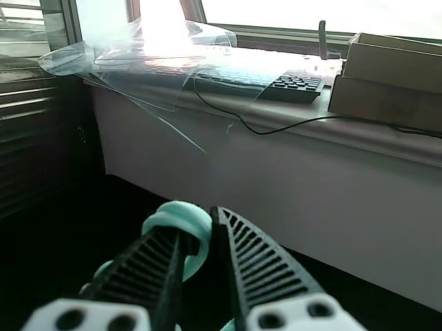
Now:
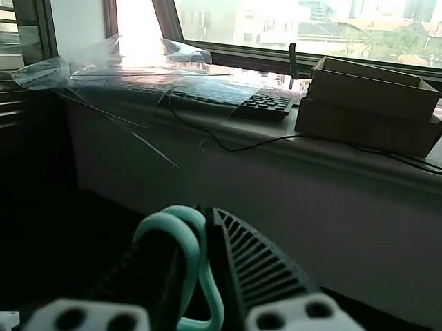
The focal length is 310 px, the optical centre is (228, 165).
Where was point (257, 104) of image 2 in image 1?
[286, 85]
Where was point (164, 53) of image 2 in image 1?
[187, 35]
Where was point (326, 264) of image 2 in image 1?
[360, 253]
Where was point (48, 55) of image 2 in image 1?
[73, 41]
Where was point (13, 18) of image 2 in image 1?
[38, 4]
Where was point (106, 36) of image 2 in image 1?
[129, 21]
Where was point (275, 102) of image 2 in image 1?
[306, 82]
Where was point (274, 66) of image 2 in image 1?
[303, 47]
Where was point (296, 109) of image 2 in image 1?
[328, 89]
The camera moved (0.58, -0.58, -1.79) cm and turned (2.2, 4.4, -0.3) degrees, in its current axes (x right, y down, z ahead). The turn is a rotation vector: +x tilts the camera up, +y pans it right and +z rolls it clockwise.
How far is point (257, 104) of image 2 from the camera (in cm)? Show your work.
In image 1: (286, 85)
Lens distortion: small
Corrected for the turn = (286, 85) rotated by (-2.2, -4.4, 0.3) degrees = (262, 99)
Parallax in x = 262 - 257 = 5 px, too small to triangulate
Depth: about 51.3 cm
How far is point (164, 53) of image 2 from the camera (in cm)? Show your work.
In image 1: (187, 35)
Lens distortion: small
Corrected for the turn = (187, 35) rotated by (-2.2, -4.4, 0.3) degrees = (164, 47)
Parallax in y = 47 - 53 = -6 px, too small to triangulate
Depth: about 66.7 cm
